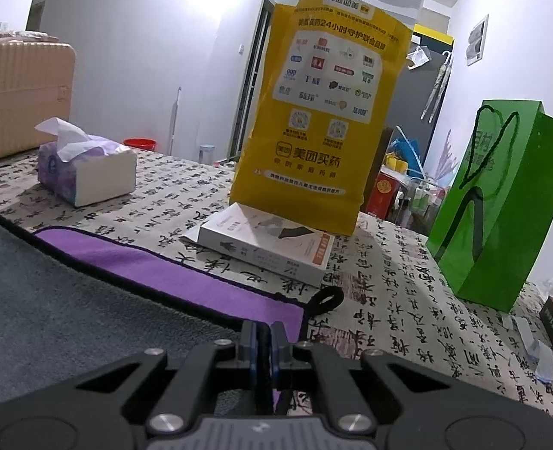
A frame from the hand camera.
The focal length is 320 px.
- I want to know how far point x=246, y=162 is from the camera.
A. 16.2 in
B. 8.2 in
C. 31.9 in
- A
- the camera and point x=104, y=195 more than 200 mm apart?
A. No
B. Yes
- B
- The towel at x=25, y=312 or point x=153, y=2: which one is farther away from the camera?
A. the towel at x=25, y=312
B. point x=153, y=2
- B
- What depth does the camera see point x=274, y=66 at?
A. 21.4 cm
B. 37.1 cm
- B
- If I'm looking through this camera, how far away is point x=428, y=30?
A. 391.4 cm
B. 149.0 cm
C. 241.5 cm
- C
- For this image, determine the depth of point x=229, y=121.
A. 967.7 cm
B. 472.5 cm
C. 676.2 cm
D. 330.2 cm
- D
